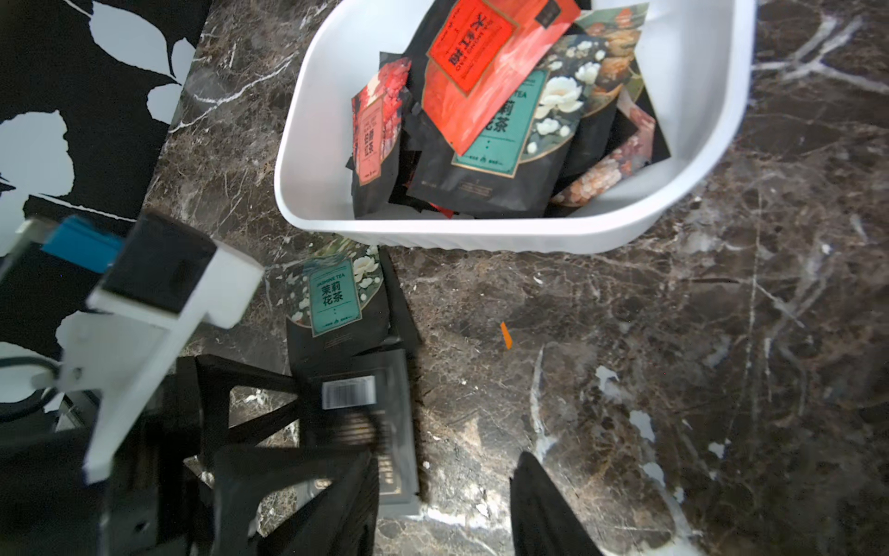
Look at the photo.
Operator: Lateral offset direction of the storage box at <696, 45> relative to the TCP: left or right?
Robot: right
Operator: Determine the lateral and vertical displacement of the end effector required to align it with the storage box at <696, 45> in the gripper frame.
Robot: right by 121 millimetres, up by 117 millimetres
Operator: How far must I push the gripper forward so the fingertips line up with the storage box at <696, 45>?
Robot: 119 millimetres
